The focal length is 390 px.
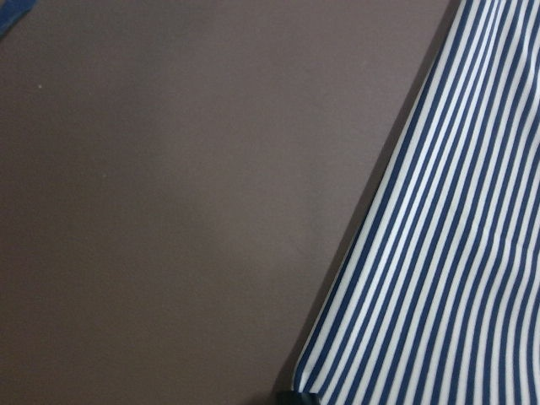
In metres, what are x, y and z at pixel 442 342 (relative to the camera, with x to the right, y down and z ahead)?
(0.078, 0.062, 0.177)

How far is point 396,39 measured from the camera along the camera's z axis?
196 millimetres

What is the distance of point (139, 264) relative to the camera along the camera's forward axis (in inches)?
6.34

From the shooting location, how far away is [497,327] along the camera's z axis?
18.2 cm

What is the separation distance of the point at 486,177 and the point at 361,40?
0.298 feet

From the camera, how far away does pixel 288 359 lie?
0.542 ft

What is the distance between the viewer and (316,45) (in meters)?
0.188

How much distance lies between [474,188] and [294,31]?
0.115 meters

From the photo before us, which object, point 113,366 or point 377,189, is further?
point 377,189

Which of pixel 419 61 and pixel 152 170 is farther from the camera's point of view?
pixel 419 61

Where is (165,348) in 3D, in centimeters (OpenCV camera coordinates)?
(-4.2, 5.8, 15.8)

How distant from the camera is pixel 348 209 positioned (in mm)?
179

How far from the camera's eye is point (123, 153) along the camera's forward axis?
0.166m

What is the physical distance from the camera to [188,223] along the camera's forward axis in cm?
16.6

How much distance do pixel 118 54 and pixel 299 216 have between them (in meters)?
0.107

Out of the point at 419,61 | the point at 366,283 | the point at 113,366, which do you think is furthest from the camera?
the point at 419,61

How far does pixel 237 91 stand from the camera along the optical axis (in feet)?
0.586

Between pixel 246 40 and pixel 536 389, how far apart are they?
0.683 ft

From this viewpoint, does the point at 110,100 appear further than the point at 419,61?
No

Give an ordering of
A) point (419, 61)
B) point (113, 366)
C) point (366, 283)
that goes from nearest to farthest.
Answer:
point (113, 366)
point (366, 283)
point (419, 61)

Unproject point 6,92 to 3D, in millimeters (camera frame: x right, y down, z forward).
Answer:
(-109, -47, 162)

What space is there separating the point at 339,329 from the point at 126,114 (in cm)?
13.1

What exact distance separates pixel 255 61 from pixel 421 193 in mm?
99
